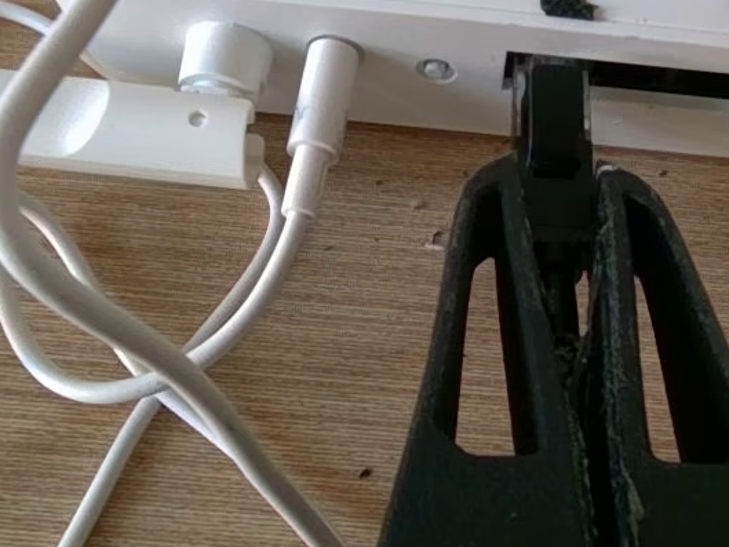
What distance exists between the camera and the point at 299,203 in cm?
13.1

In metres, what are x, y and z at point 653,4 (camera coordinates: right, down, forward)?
(0.042, -0.039, 0.124)

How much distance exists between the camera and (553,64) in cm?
12.3

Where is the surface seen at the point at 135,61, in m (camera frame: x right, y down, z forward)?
(-0.037, -0.035, 0.153)

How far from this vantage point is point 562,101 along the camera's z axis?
120mm

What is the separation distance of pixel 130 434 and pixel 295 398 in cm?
2.5

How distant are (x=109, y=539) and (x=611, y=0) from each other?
10.7 centimetres

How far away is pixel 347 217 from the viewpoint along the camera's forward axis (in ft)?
0.50

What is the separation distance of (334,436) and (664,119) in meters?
0.07

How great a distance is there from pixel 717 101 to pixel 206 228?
8.7 cm

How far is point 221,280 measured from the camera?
0.15 m

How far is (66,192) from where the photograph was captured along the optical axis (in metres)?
0.16

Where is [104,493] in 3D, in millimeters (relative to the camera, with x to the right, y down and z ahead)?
(-38, 32, 139)

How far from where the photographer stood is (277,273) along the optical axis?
13.0cm

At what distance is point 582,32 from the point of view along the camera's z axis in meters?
0.12

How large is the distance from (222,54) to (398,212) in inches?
1.54

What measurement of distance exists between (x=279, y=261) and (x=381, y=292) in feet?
0.08

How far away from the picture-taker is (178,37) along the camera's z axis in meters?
0.14
